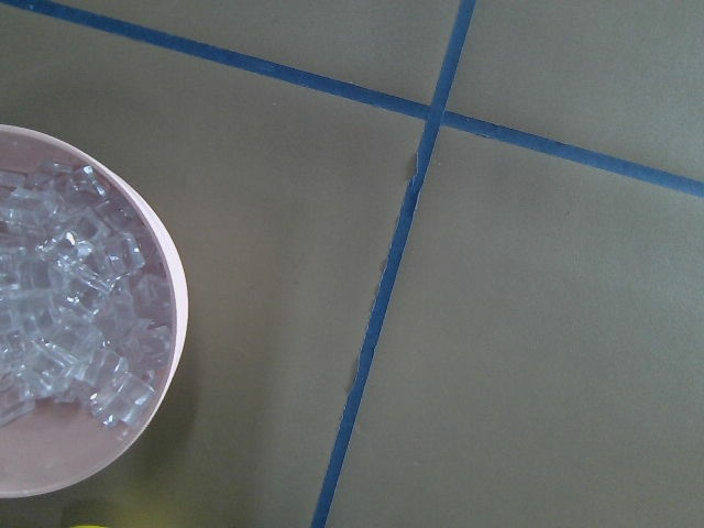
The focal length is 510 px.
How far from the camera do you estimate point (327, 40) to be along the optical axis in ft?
1.149

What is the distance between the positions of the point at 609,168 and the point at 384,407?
0.763ft

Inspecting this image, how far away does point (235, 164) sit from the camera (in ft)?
1.173

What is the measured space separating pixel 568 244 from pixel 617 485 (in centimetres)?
18.3

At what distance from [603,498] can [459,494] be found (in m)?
0.107

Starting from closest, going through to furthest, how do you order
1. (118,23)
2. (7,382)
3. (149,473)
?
1. (7,382)
2. (118,23)
3. (149,473)

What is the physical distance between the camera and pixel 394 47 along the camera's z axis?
35.0 centimetres

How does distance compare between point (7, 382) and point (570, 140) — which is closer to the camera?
point (7, 382)

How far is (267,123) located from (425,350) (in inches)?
7.70

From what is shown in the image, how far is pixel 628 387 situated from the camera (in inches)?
14.48

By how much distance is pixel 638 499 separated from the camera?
14.75 inches

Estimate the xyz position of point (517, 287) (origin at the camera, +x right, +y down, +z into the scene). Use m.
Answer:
(0.117, 0.018, 0.363)

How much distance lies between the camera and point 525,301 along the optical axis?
363mm

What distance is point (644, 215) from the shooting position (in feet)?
1.173

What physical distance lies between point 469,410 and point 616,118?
23.1cm

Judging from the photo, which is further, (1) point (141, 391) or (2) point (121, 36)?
(2) point (121, 36)

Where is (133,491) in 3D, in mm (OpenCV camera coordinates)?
(-163, 170, 377)

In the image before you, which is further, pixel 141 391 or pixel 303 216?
pixel 303 216

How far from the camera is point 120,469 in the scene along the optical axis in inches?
14.82

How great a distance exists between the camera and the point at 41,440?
1.061 feet

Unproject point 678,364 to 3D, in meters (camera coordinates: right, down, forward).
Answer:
(0.234, 0.074, 0.366)

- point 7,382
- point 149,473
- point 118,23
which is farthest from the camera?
point 149,473

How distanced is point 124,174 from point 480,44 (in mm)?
263
